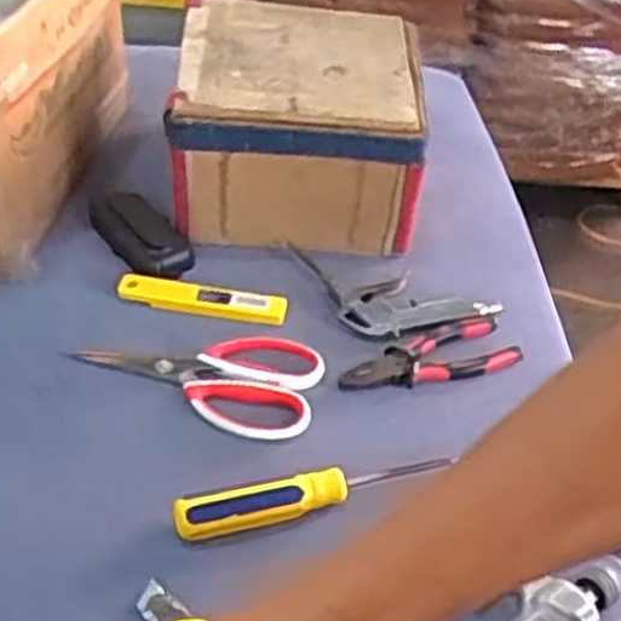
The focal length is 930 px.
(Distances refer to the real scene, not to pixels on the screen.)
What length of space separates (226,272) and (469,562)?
0.508 meters

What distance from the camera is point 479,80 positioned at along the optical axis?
1.962m

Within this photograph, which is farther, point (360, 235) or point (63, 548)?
point (360, 235)

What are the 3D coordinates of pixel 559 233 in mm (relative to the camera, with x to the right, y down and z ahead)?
(582, -180, 2154)

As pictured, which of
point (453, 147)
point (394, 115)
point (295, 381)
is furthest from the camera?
point (453, 147)

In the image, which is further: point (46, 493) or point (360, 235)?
point (360, 235)

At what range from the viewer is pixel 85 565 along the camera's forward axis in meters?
0.598

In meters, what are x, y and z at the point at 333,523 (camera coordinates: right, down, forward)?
(0.016, 0.144, 0.623)

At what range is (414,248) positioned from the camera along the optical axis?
2.813ft

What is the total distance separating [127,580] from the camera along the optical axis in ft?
1.934

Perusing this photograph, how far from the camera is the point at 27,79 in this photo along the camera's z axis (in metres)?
0.750

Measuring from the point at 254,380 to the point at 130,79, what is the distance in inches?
18.18

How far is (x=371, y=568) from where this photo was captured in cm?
35.0

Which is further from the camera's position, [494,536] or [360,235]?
[360,235]

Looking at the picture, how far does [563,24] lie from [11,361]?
1.515 metres

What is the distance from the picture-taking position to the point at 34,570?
59.7 cm

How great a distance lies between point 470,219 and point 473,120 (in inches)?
7.33

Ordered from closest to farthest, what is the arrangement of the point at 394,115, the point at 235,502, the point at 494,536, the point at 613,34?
the point at 494,536 → the point at 235,502 → the point at 394,115 → the point at 613,34

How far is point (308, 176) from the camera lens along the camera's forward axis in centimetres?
80.6

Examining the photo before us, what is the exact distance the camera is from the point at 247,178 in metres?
0.803

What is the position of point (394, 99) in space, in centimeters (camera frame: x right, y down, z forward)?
(7.3, -18.1, 81.8)

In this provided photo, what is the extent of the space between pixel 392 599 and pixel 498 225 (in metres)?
0.624

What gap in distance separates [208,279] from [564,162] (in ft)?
4.983
